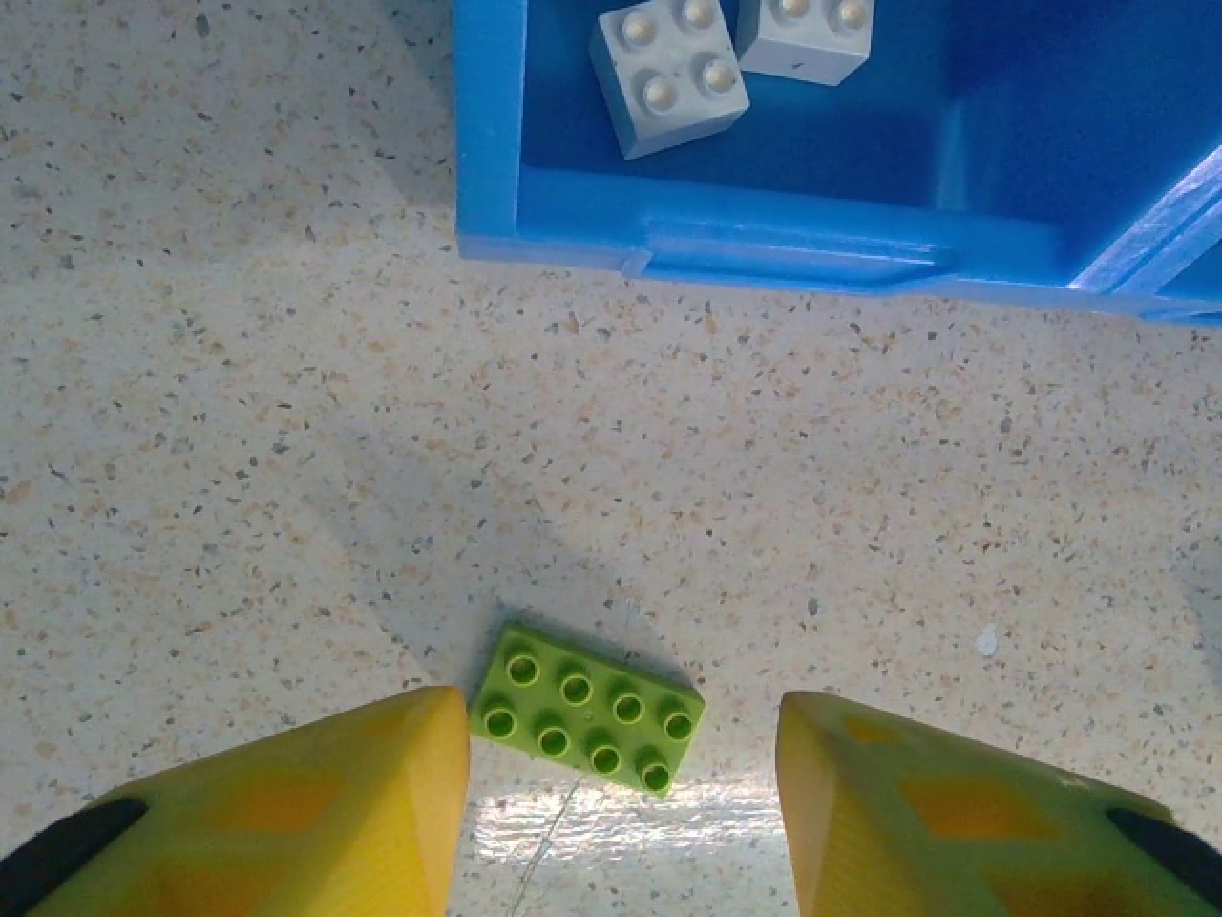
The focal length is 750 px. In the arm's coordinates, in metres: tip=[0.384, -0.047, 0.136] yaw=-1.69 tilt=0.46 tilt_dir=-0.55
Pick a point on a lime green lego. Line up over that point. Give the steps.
Lime green lego: at (558, 702)
Going straight down, the gripper lands at: (537, 554)
Gap right in the picture ≈ 0.005 m
Gap up in the picture ≈ -0.041 m
Picture right, in the arm's axes = (cos(yaw), sin(yaw)) = (cos(-1.69), sin(-1.69)) = (-0.119, -0.993)
Picture up, in the arm's axes = (-sin(yaw), cos(yaw)) = (0.993, -0.119)
Move = gap right × picture right + gap up × picture up = 0.005 × (-0.119, -0.993) + (-0.041) × (0.993, -0.119) = (-0.041, 0.000) m
Target = tip + move = (0.384, -0.047) + (-0.041, 0.000) = (0.343, -0.047) m
Distance to move = √((-0.041)² + 0.000²) = 0.041 m
Lined up before moving (within 0.02 m)? 0.041 ≥ 0.02, so no
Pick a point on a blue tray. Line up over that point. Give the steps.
Blue tray: at (1020, 151)
Going straight down, the gripper lands at: (537, 554)
Gap right in the picture ≈ 0.124 m
Gap up in the picture ≈ 0.109 m
Picture right, in the arm's axes = (cos(yaw), sin(yaw)) = (cos(-1.69), sin(-1.69)) = (-0.119, -0.993)
Picture up, in the arm's axes = (-sin(yaw), cos(yaw)) = (0.993, -0.119)
Move = gap right × picture right + gap up × picture up = 0.124 × (-0.119, -0.993) + 0.109 × (0.993, -0.119) = (0.093, -0.136) m
Target = tip + move = (0.384, -0.047) + (0.093, -0.136) = (0.477, -0.183) m
Distance to move = √(0.093² + (-0.136)²) = 0.165 m
Lined up before moving (within 0.02 m)? 0.165 ≥ 0.02, so no
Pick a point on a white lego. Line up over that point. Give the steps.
White lego: at (669, 71)
Going straight down, the gripper lands at: (537, 554)
Gap right in the picture ≈ 0.031 m
Gap up in the picture ≈ 0.126 m
Picture right, in the arm's axes = (cos(yaw), sin(yaw)) = (cos(-1.69), sin(-1.69)) = (-0.119, -0.993)
Picture up, in the arm's axes = (-sin(yaw), cos(yaw)) = (0.993, -0.119)
Move = gap right × picture right + gap up × picture up = 0.031 × (-0.119, -0.993) + 0.126 × (0.993, -0.119) = (0.121, -0.046) m
Target = tip + move = (0.384, -0.047) + (0.121, -0.046) = (0.505, -0.093) m
Distance to move = √(0.121² + (-0.046)²) = 0.129 m
Lined up before moving (within 0.02 m)? 0.129 ≥ 0.02, so no
